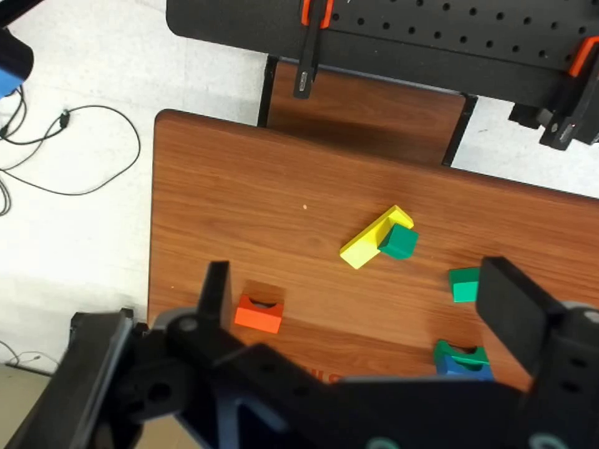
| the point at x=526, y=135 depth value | 51.1 in |
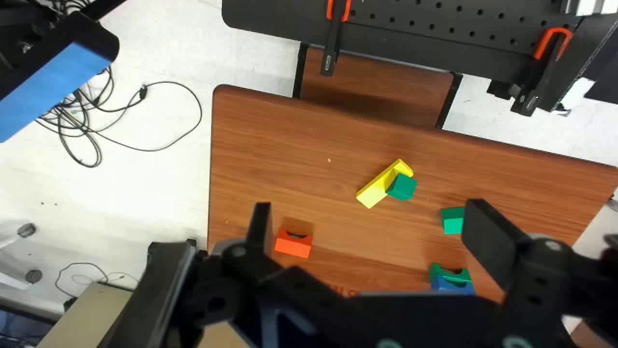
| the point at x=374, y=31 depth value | 18.7 in |
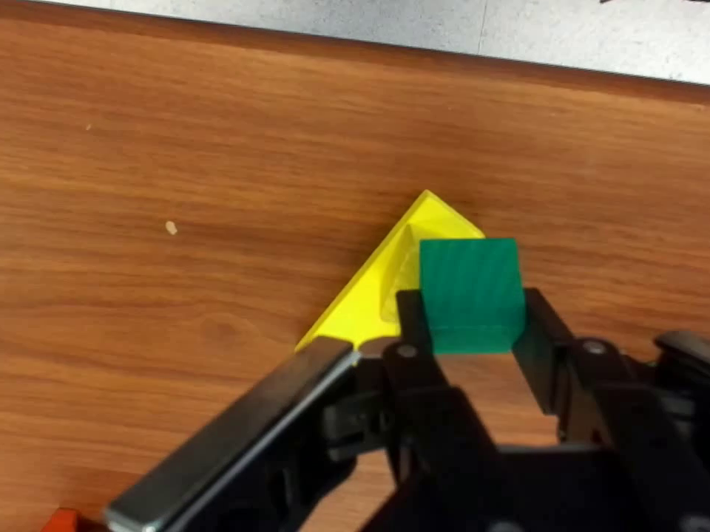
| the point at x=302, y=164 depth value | 9.0 in |
